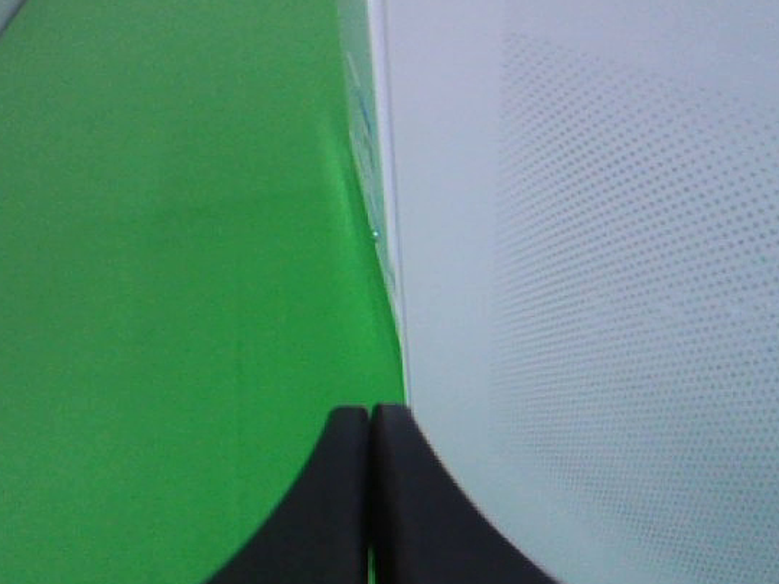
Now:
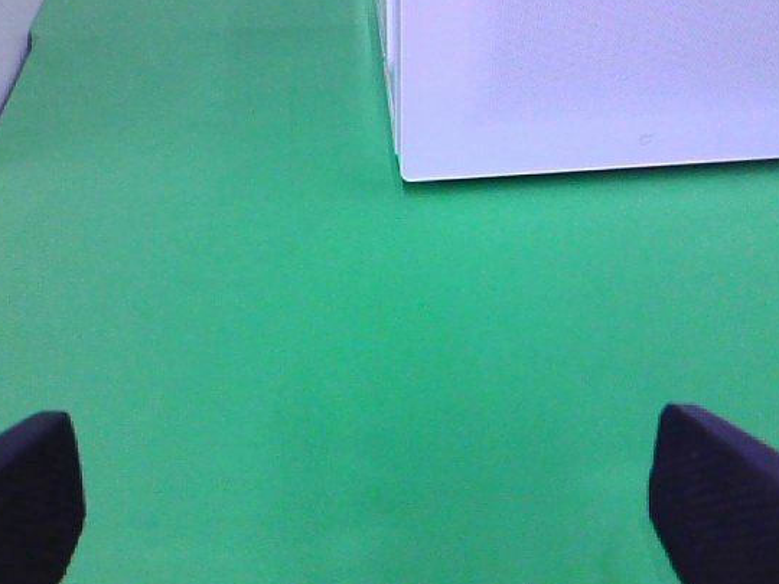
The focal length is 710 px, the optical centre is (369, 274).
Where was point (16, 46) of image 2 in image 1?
out of view
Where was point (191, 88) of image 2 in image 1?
[90, 313]
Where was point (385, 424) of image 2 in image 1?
out of view
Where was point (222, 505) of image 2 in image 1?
out of view
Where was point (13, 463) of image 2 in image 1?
on the gripper
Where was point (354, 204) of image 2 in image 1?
hidden
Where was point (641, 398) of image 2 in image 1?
out of view
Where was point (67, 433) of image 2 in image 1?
on the gripper
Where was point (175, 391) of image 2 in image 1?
out of view
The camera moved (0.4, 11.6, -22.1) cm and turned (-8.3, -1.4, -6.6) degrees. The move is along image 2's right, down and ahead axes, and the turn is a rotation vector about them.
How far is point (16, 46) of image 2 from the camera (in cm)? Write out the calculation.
Same point in image 1: out of view, so can't triangulate
Depth ≈ 74.4 cm
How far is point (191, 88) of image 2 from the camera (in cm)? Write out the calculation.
Same point in image 1: (90, 313)
Lens distortion: small
Corrected for the turn = (90, 313) rotated by (8.3, 1.4, 6.6) degrees = (112, 179)
Shift in y = 179 - 88 = 91 px
Pixels from centre = 179 - 274 = -95 px
Depth = (focal length × move down - pixels from centre × move ahead) / shift = (710 × 11.6 - (-95) × (-22.1)) / 91 = (8236 - 2099.5) / 91 = 6136.5 / 91 = 67.4 cm
